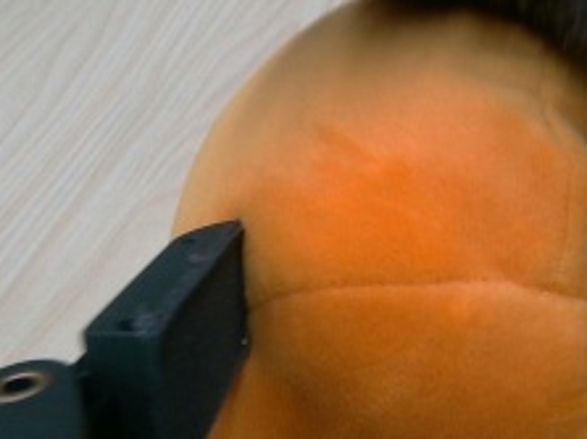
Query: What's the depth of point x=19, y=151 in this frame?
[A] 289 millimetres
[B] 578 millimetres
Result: [A] 289 millimetres
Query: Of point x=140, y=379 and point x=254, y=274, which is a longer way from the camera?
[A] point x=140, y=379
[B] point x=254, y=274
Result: [B] point x=254, y=274
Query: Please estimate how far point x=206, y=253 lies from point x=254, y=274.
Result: 10 millimetres
